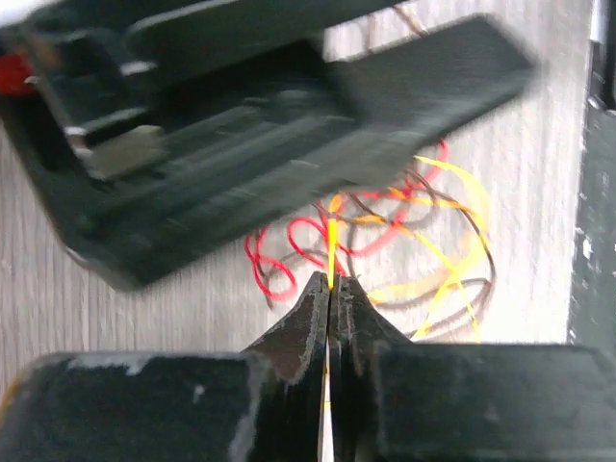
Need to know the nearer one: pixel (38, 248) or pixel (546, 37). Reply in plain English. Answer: The closer one is pixel (38, 248).
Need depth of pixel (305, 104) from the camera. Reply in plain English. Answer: 6.9 centimeters.
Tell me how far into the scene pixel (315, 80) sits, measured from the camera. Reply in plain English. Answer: 7.1 centimeters.
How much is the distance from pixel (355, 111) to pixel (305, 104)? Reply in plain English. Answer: ~0.9 centimeters
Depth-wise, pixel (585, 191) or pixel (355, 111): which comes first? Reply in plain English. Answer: Pixel (355, 111) sits closer.
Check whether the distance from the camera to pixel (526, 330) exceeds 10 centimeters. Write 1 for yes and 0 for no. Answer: 1
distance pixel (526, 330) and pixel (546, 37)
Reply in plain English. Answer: About 18.5 centimeters.
